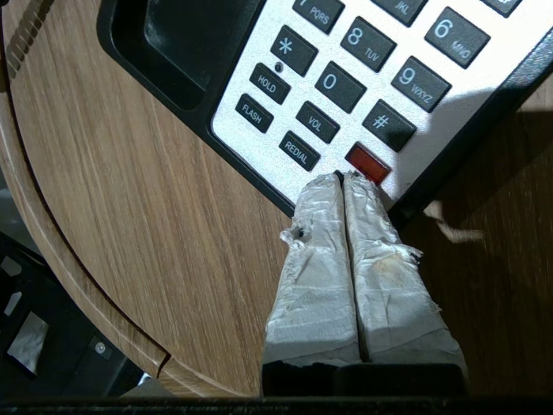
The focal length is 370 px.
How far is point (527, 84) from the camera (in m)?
0.097
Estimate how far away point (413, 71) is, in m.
0.107
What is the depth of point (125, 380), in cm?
38.8
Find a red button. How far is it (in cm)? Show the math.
Pixel: (359, 157)
Opposite edges: (350, 150), (384, 178)
Span in the image = √((384 − 350)² + (178 − 150)²) = 44 px
Physical span ≈ 1.5 cm
Distance from the camera = focal length × physical span / span in the image = 370 × 1.5 / 44 = 12.6 cm
